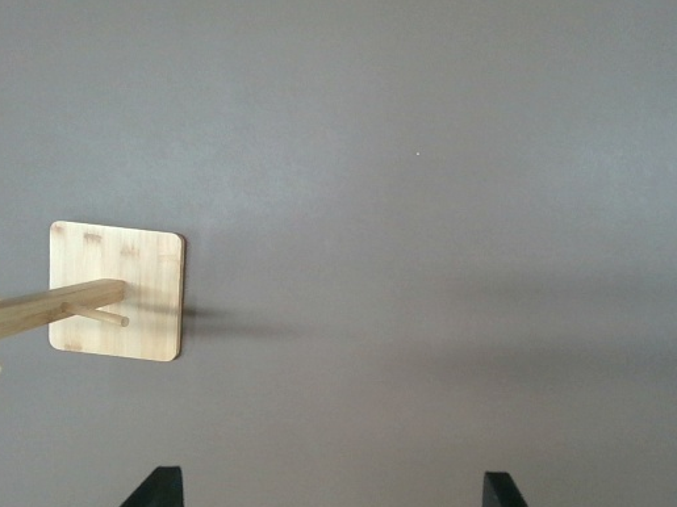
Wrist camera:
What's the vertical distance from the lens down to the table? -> The camera is at 24.6 inches.
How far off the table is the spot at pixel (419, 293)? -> Its height is 0.0 inches.
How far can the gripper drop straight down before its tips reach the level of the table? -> I'd estimate 18.6 inches.
